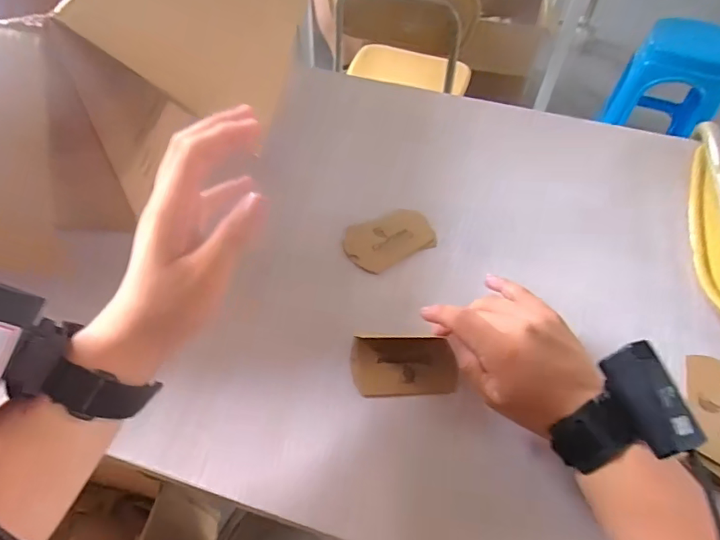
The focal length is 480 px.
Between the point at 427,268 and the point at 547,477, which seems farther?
the point at 427,268

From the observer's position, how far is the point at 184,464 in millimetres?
375

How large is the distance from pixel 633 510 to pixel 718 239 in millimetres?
338

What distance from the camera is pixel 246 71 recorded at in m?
0.483

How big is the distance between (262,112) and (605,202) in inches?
16.08

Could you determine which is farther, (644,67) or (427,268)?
(644,67)

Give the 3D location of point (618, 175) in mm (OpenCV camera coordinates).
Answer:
(319, -117, 596)

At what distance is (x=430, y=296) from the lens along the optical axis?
0.471m

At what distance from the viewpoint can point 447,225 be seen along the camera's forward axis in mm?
550

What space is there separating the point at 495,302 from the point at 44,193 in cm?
41.9

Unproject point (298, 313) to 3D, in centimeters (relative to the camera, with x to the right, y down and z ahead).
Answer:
(-6.1, 4.3, 47.9)

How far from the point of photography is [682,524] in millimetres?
290

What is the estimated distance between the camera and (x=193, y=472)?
14.66 inches

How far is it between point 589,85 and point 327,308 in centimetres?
226.9

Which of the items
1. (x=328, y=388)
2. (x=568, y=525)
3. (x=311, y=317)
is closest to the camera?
(x=568, y=525)

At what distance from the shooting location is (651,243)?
0.535 meters

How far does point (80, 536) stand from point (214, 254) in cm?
71.7

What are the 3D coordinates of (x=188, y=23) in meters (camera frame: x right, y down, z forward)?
(-0.162, -0.232, 0.455)

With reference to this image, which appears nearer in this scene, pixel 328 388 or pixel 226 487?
pixel 226 487

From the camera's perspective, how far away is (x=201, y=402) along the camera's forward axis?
41.2cm

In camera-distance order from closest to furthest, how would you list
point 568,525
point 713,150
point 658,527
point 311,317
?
point 658,527
point 568,525
point 311,317
point 713,150

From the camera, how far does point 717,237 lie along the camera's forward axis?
1.693 ft

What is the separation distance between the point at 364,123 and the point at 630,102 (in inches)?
50.22
